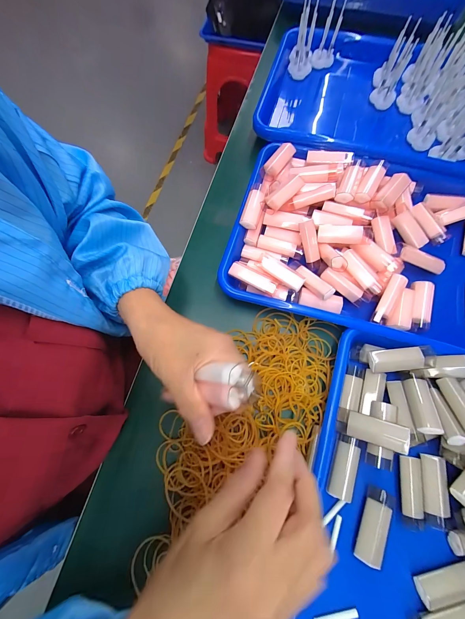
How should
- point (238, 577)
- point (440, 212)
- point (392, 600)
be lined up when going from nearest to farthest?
point (238, 577) < point (392, 600) < point (440, 212)

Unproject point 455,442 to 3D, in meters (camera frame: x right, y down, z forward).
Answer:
(0.204, 0.123, 0.231)

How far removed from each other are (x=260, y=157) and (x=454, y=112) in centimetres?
28.6

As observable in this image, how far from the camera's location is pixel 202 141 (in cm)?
130.8

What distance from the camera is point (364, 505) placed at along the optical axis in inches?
9.64

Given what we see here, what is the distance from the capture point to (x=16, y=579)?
0.605ft

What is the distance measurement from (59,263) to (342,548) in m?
0.346

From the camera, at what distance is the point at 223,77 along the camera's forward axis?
0.976 m

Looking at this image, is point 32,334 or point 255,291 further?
point 255,291

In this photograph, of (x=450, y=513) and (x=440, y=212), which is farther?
(x=440, y=212)

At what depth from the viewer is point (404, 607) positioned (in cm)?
22.2

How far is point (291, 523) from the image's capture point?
16.3 cm

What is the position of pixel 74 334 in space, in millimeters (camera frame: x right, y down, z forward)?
(-125, 20, 199)

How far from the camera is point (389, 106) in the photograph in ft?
1.321

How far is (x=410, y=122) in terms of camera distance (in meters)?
0.394

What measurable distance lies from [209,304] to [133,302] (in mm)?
120

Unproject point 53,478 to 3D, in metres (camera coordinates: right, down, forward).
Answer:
(-0.141, 0.133, 0.198)

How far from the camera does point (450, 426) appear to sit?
0.768ft

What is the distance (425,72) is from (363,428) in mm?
500

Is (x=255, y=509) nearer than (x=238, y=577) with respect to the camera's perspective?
No

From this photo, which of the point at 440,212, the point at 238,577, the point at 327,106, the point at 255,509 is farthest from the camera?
the point at 327,106

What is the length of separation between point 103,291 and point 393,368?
0.305 meters

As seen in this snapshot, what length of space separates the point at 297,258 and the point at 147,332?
0.206m
